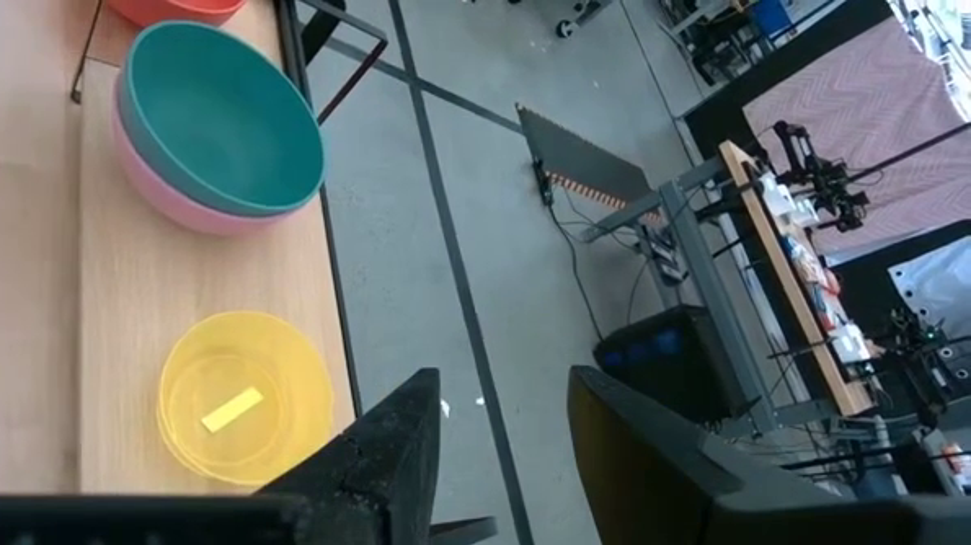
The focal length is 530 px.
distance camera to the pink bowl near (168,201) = 35.7 centimeters
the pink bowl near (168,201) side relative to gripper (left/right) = left
